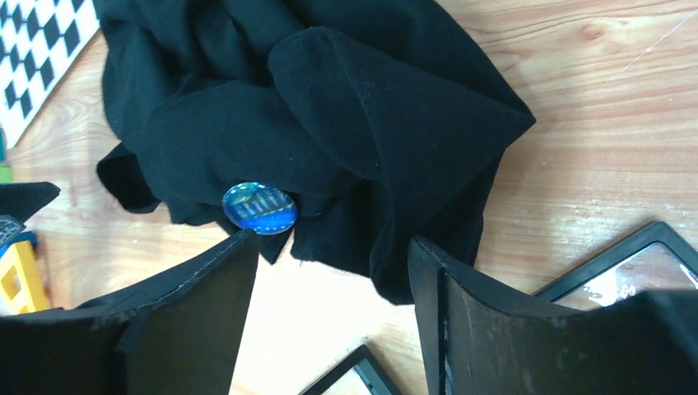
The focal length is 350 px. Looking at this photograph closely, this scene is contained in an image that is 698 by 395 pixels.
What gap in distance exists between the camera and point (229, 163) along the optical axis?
19.1cm

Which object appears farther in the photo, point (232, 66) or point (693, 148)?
point (232, 66)

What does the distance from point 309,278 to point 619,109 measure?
203 mm

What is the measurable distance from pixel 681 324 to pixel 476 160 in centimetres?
12.3

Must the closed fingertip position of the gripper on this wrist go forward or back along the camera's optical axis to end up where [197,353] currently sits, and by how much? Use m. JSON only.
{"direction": "back", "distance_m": 0.058}

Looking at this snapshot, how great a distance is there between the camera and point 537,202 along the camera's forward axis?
7.03 inches

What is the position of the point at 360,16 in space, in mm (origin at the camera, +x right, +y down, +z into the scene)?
(8, -91, 179)

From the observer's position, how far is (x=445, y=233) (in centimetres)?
16.0

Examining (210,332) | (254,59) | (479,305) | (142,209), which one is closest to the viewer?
(479,305)

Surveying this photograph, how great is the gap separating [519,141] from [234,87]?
15.3 cm

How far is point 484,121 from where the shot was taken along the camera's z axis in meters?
0.149

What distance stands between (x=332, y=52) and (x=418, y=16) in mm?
52

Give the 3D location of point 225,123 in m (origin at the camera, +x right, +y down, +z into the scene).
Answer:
(-0.063, -0.038, 0.186)

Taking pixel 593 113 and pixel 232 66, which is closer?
pixel 593 113

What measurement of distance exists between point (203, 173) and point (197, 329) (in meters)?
0.126

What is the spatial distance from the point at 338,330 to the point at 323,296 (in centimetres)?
2.5

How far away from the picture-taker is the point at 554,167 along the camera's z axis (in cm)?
17.5

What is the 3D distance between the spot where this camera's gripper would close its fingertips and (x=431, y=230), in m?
0.044

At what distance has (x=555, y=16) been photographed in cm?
17.2

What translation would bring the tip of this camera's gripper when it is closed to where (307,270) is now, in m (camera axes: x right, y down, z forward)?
(-0.021, 0.035, 0.103)

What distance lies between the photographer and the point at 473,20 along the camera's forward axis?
0.628 feet

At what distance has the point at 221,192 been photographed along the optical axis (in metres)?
0.205

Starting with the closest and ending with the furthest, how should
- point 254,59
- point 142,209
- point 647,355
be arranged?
point 647,355, point 254,59, point 142,209

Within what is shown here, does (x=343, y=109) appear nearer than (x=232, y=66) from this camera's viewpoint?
Yes

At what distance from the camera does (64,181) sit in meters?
0.436

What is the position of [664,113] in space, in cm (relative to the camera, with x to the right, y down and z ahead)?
(14.0, -3.6, 15.3)

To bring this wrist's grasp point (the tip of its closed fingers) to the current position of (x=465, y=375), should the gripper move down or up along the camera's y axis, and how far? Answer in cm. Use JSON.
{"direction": "down", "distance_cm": 2.2}
